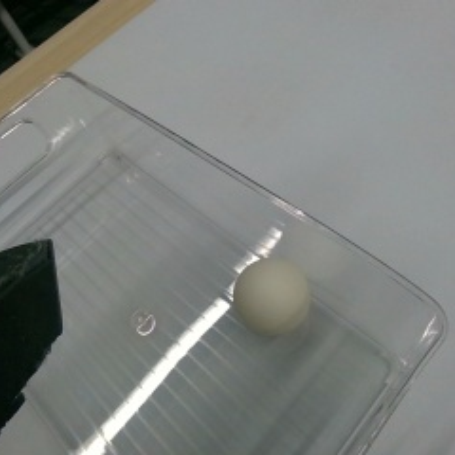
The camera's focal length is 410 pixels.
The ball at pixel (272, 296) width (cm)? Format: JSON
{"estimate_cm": 4.1}

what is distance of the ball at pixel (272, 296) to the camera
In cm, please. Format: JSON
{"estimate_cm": 21.6}

